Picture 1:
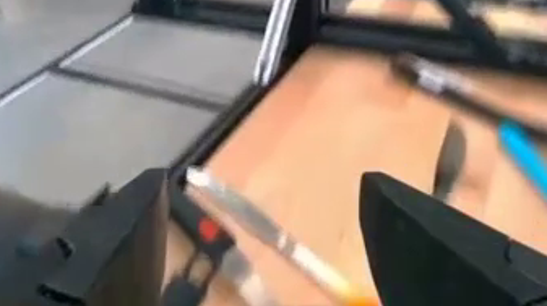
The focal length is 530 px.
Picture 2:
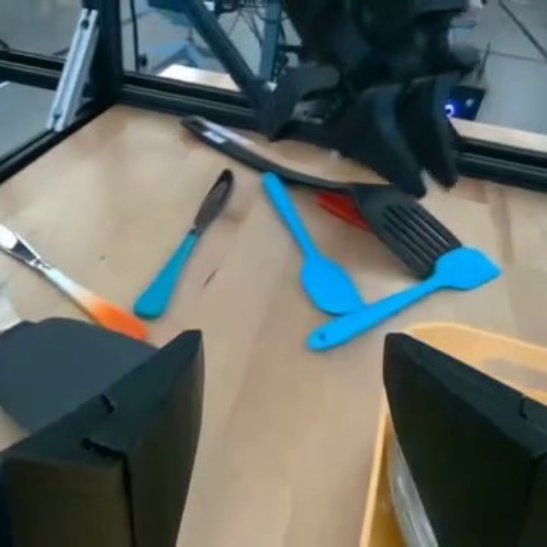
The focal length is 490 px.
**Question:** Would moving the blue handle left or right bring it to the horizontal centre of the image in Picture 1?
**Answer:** Left

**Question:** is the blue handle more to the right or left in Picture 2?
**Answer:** Left

